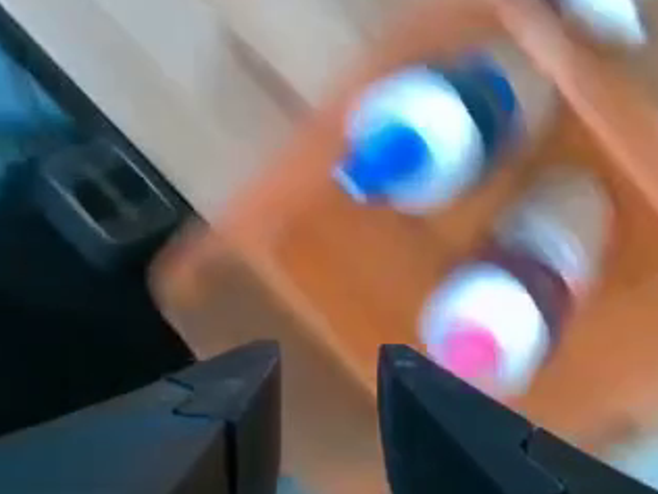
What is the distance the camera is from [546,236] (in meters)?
0.202

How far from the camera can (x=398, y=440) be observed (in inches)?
3.70

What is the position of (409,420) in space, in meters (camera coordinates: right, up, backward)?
(0.010, -0.022, -0.088)

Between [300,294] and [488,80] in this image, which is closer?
[488,80]

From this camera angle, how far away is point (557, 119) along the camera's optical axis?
0.238 meters

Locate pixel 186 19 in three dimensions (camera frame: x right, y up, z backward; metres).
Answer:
(-0.066, 0.104, -0.306)

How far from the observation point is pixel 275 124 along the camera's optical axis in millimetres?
303

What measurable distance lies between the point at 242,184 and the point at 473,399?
25.5 cm

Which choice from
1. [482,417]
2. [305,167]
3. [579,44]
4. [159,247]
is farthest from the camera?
[159,247]

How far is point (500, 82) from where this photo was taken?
0.605 feet

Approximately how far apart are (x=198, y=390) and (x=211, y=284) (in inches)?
9.22

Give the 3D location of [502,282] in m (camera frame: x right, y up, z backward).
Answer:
(0.043, -0.009, -0.174)

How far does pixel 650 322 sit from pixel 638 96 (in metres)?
0.080

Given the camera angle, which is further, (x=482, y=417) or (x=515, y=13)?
(x=515, y=13)

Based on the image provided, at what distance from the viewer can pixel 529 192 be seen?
252 millimetres

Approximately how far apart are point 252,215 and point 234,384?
9.60 inches

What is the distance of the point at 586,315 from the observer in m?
0.260

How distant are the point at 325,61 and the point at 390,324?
0.388 ft

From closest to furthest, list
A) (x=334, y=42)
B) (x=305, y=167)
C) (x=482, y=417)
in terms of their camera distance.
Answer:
(x=482, y=417) < (x=334, y=42) < (x=305, y=167)

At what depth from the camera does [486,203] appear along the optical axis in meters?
0.263

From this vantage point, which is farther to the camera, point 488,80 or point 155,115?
point 155,115

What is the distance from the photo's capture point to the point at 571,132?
9.33 inches

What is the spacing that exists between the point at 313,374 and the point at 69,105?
20.1 centimetres
